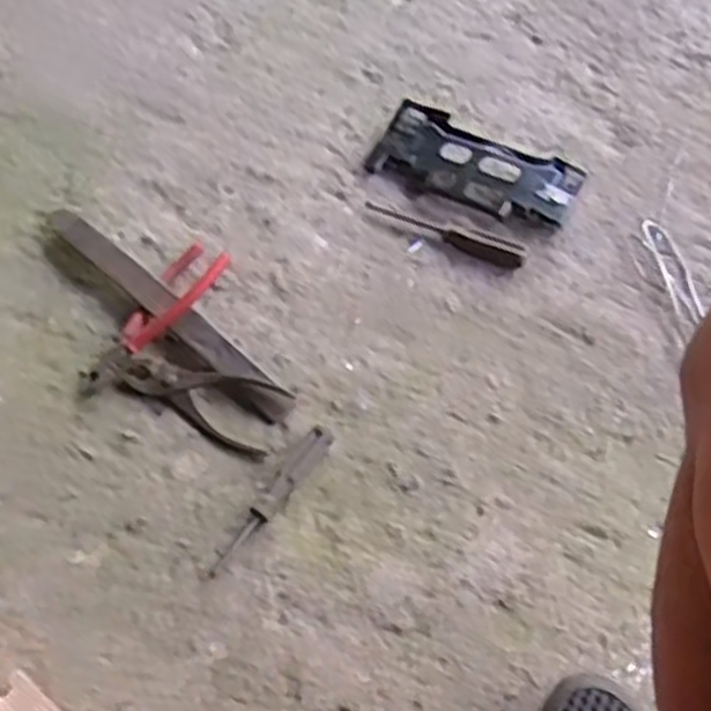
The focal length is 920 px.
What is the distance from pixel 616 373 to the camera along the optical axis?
0.809 meters

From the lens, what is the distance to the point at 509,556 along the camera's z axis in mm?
721

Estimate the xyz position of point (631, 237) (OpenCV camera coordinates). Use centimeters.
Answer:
(27.2, -11.6, 89.6)

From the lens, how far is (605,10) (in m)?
1.079

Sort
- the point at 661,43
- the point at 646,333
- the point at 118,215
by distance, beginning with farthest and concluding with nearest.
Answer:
the point at 661,43
the point at 118,215
the point at 646,333

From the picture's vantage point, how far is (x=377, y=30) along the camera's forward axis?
3.500ft

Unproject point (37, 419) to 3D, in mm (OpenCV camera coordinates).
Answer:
(-270, 56, 811)

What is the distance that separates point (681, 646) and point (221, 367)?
20.03 inches

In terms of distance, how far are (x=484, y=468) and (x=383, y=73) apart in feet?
1.606

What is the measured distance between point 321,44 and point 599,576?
672mm

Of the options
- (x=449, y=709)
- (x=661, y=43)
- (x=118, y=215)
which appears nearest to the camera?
(x=449, y=709)

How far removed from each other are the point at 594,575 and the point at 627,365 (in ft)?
0.663

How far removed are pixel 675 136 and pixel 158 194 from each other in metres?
0.538

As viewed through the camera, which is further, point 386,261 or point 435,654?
point 386,261

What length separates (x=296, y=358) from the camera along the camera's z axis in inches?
32.72

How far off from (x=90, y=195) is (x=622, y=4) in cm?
63.9

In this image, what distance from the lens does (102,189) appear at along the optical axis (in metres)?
0.944

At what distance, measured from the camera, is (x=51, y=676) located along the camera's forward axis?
2.248ft

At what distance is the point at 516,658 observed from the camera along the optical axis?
0.676 meters

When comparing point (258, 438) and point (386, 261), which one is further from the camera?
point (386, 261)

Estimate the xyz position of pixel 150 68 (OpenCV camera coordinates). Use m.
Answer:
(-0.216, -0.304, 1.029)

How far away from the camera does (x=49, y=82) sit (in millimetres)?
1031

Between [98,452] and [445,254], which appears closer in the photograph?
[98,452]
